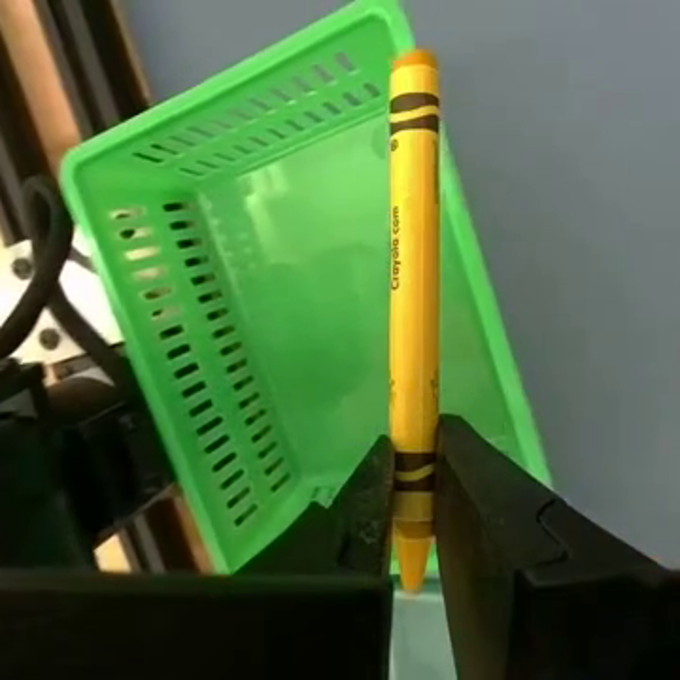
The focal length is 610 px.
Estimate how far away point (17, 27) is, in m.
0.24
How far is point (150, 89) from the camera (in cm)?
23.6
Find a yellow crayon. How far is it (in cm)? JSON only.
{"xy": [410, 284], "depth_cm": 9.3}
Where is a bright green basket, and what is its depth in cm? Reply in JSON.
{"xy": [269, 301], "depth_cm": 23.7}
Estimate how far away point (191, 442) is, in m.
0.21
